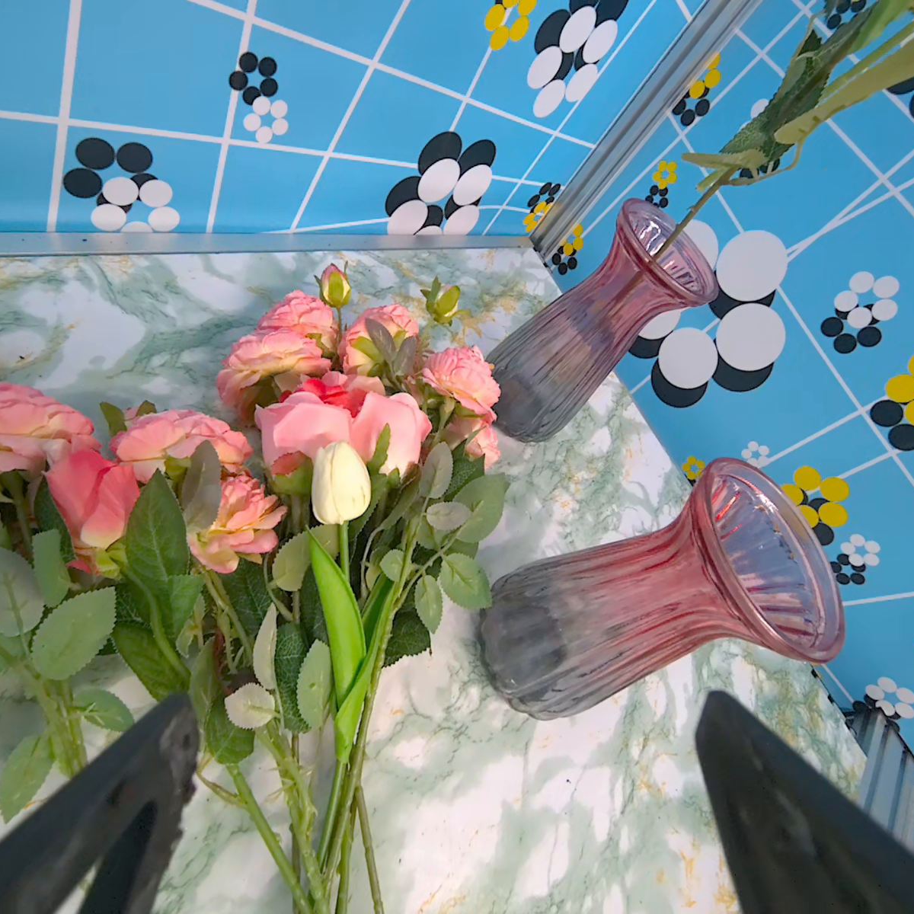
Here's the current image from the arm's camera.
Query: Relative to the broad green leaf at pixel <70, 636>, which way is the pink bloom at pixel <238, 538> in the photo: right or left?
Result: Right.
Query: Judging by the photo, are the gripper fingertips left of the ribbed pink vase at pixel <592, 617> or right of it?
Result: Left.
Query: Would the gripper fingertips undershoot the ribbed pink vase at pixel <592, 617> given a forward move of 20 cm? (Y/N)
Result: N.
